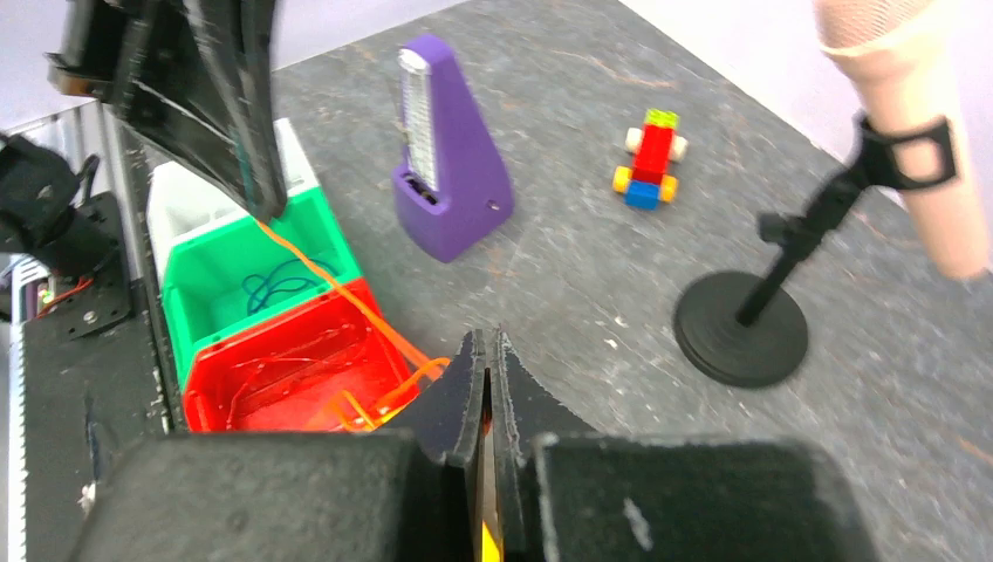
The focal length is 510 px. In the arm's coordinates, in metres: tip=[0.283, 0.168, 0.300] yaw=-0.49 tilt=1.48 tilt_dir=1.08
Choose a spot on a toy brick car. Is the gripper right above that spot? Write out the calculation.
Toy brick car: at (646, 186)
Spot straight below the gripper: (505, 513)
Offset right in the picture ~ 0.145 m
Offset up in the picture ~ 0.285 m
Picture right, in the arm's axes = (cos(yaw), sin(yaw)) = (cos(-0.49), sin(-0.49)) = (0.882, -0.471)
Picture up, in the arm's axes = (-sin(yaw), cos(yaw)) = (0.471, 0.882)
Move = offset right * picture right + offset up * picture up = 0.145 * (0.882, -0.471) + 0.285 * (0.471, 0.882) = (0.262, 0.183) m
Goal = tip + move = (0.283, 0.168) + (0.262, 0.183) = (0.545, 0.351) m
Length of the move = sqrt(0.262**2 + 0.183**2) = 0.320 m
Lined up (within 0.02 m)? 0.320 >= 0.02, so no
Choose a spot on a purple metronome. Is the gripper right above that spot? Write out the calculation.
Purple metronome: at (453, 193)
Spot straight below the gripper: (505, 513)
Offset right in the picture ~ -0.042 m
Offset up in the picture ~ 0.263 m
Picture right, in the arm's axes = (cos(yaw), sin(yaw)) = (cos(-0.49), sin(-0.49)) = (0.882, -0.471)
Picture up, in the arm's axes = (-sin(yaw), cos(yaw)) = (0.471, 0.882)
Move = offset right * picture right + offset up * picture up = -0.042 * (0.882, -0.471) + 0.263 * (0.471, 0.882) = (0.087, 0.252) m
Goal = tip + move = (0.283, 0.168) + (0.087, 0.252) = (0.370, 0.420) m
Length of the move = sqrt(0.087**2 + 0.252**2) = 0.267 m
Lined up (within 0.02 m)? 0.267 >= 0.02, so no
